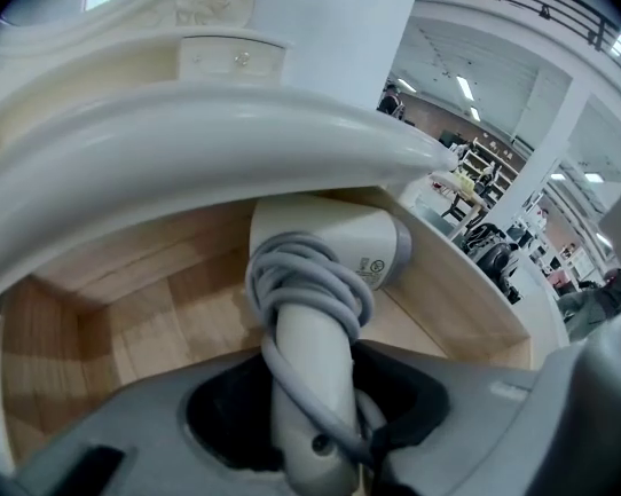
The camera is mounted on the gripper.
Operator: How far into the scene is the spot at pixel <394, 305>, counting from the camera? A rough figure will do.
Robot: 16 centimetres
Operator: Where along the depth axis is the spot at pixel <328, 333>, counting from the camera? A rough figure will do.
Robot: 7 centimetres
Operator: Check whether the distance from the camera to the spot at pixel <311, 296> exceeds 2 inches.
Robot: yes
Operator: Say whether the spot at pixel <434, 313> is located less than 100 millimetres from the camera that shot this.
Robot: no
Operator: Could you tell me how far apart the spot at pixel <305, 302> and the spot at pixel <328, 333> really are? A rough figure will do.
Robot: 2 centimetres
